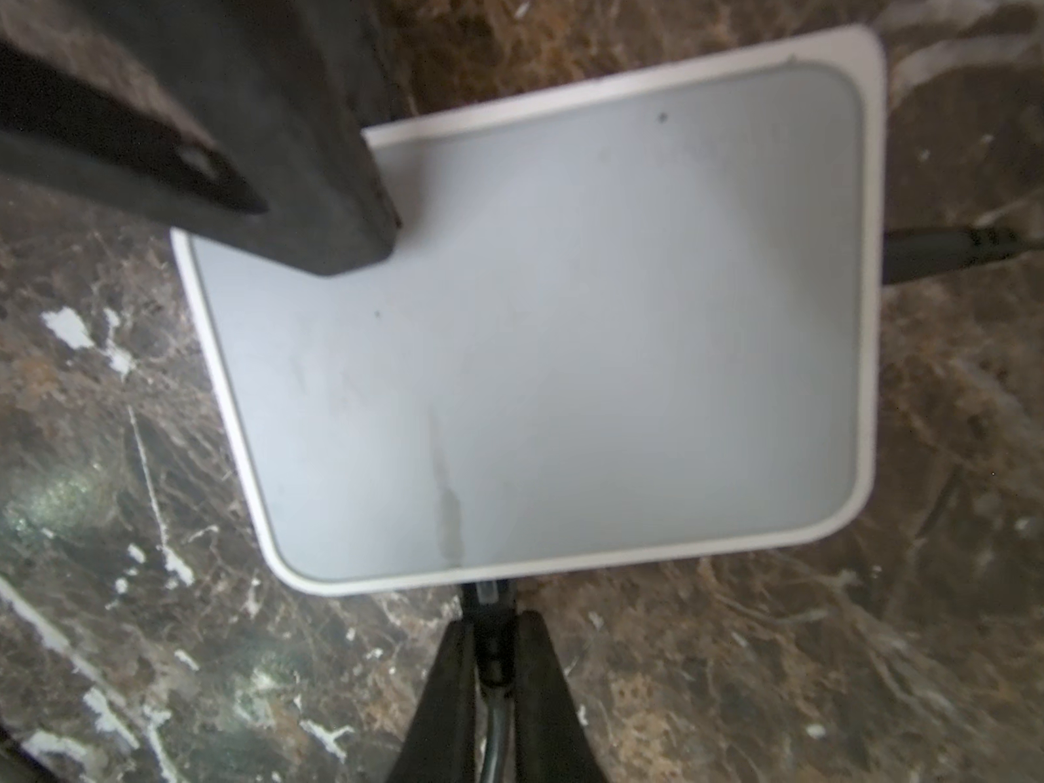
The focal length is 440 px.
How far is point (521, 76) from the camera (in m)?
0.08
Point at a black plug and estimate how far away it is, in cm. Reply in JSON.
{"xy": [490, 633], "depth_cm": 9.1}
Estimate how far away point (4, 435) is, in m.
0.10
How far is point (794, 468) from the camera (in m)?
0.07
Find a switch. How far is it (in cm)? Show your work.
Position in the image: (547, 323)
Endpoints: (516, 97), (614, 564)
Size in the image = √((614 - 516)² + (564 - 97)²) = 477 px
True size ≈ 7.1 cm
Distance from the camera = focal length · true size / size in the image = 440 · 7.1 / 477 = 6.5 cm
